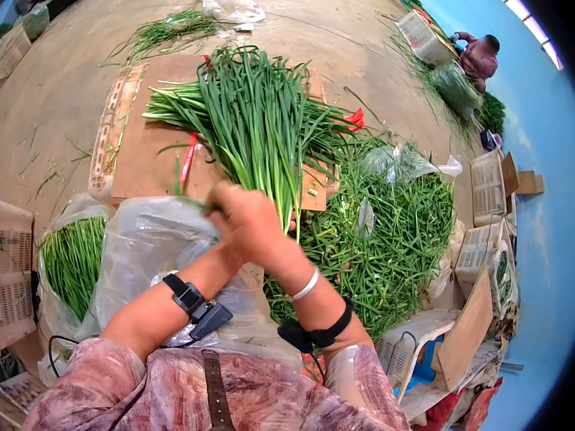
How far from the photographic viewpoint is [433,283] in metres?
1.024

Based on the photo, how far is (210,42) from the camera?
2.785ft

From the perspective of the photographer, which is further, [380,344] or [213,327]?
[380,344]

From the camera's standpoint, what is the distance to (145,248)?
29.1 cm

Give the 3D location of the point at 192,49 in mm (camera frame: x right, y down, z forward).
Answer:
(-454, -857, 810)

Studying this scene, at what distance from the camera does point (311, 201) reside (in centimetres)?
46.3

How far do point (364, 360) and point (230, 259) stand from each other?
0.248 meters

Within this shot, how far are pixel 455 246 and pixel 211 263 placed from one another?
1.317 meters

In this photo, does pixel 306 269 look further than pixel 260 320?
No

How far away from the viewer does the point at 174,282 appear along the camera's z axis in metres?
0.272

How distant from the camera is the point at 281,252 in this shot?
0.825 feet

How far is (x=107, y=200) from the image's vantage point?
353 millimetres

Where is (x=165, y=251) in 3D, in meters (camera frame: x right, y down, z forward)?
(-0.200, 0.061, 0.322)

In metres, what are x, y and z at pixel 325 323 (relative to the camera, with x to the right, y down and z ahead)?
(0.056, 0.148, 0.275)

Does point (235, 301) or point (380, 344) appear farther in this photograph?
point (380, 344)

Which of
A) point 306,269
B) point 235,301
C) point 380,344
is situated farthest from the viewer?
point 380,344

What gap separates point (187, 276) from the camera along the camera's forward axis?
28.3 centimetres

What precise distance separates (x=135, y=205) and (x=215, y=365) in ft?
0.904

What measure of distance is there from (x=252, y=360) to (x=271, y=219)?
186mm

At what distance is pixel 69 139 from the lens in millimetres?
610

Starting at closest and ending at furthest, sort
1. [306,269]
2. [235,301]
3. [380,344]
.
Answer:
[306,269] < [235,301] < [380,344]

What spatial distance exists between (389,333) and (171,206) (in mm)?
897

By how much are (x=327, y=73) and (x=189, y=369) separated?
4.343 feet
